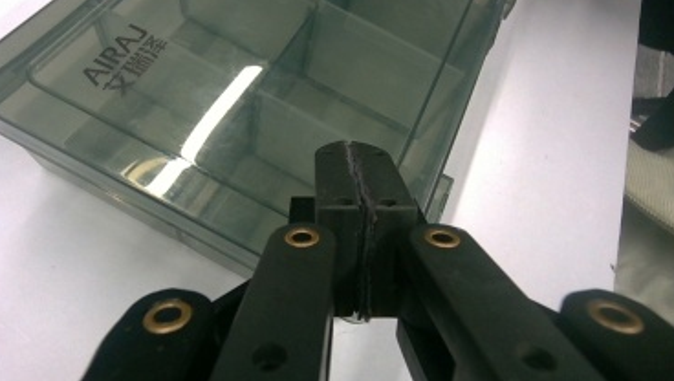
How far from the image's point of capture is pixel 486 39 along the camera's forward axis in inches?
6.54

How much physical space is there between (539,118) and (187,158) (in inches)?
7.42

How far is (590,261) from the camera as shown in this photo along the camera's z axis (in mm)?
186

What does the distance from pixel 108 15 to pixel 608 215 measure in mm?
236

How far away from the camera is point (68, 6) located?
0.422 feet

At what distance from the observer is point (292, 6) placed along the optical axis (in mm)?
160

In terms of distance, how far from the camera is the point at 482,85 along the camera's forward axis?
0.221 m

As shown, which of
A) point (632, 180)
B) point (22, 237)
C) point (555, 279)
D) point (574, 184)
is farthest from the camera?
point (632, 180)

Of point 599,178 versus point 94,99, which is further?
point 599,178

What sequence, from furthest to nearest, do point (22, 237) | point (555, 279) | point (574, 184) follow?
point (574, 184) → point (555, 279) → point (22, 237)

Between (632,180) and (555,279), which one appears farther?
(632,180)

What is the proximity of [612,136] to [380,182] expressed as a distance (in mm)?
198

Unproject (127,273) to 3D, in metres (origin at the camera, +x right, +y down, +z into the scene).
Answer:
(-0.074, 0.029, 0.136)

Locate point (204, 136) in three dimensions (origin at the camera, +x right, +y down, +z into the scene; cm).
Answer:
(-4.2, -1.7, 12.3)

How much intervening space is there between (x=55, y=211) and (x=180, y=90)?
6.6 cm

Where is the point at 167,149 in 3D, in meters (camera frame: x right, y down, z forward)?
(-0.051, -0.012, 0.117)

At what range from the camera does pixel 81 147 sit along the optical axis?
0.357 ft

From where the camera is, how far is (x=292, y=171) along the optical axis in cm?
16.1

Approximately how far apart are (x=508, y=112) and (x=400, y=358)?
142mm

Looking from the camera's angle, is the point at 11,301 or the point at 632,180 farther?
the point at 632,180

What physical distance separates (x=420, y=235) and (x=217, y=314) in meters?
0.041

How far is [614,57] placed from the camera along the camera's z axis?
10.43 inches

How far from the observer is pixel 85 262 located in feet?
0.439
